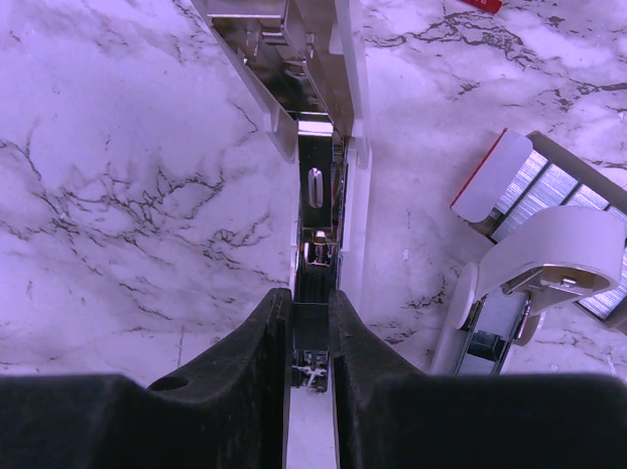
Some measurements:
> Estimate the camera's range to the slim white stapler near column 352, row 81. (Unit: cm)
Seen from the camera, the slim white stapler near column 352, row 81 lies at a depth of 9.9cm.
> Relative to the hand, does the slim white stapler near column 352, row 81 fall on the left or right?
To center on the slim white stapler near column 352, row 81, the arm must translate right.
